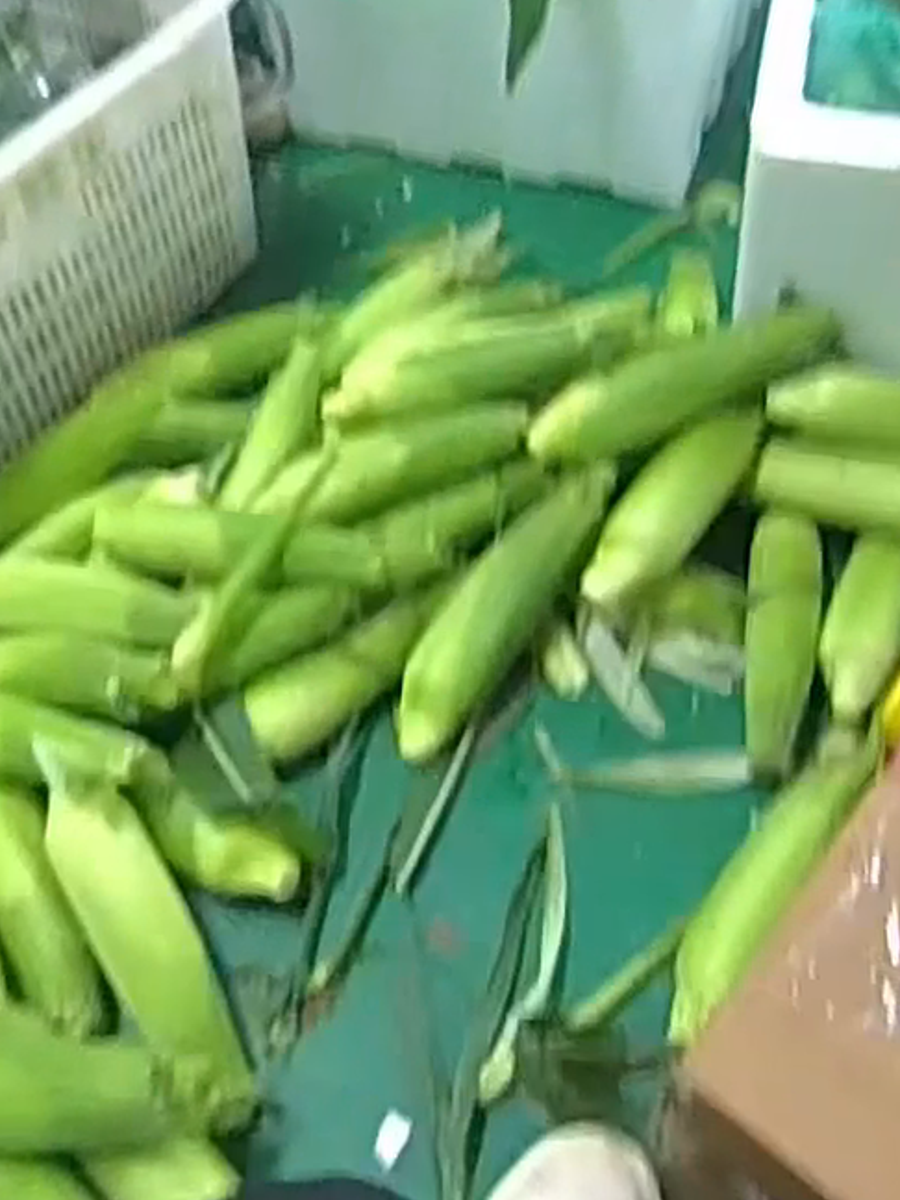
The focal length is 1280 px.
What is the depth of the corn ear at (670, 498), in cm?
95.3
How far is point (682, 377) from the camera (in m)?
0.940
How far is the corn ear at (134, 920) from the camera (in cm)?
81.2
